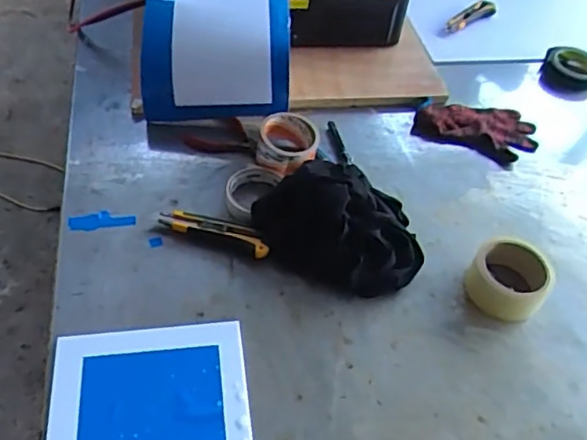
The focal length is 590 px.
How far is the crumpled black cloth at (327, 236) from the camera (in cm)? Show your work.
Edge pixels: (279, 181), (406, 286)
Actual size across the line of sight ≈ 21.2 cm
Size in the image = sqrt((406 - 279)^2 + (286 - 181)^2) = 165 px
Distance from the camera = focal length * actual size / size in the image = 590 * 21.2 / 165 = 75.8 cm
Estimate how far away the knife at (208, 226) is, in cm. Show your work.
Edge pixels: (161, 212), (269, 249)
Actual size across the line of sight ≈ 14.9 cm
Size in the image = sqrt((269 - 161)^2 + (249 - 212)^2) = 114 px
Distance from the camera = focal length * actual size / size in the image = 590 * 14.9 / 114 = 77.1 cm
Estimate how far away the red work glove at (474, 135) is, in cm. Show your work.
Edge pixels: (417, 109), (536, 149)
Actual size across the line of sight ≈ 20.4 cm
Size in the image = sqrt((536 - 417)^2 + (149 - 109)^2) = 126 px
Distance from the camera = focal length * actual size / size in the image = 590 * 20.4 / 126 = 95.5 cm
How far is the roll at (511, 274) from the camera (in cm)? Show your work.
Edge pixels: (473, 258), (545, 300)
Actual size across the line of sight ≈ 10.4 cm
Size in the image = sqrt((545 - 473)^2 + (300 - 258)^2) = 83 px
Distance from the camera = focal length * actual size / size in the image = 590 * 10.4 / 83 = 73.9 cm
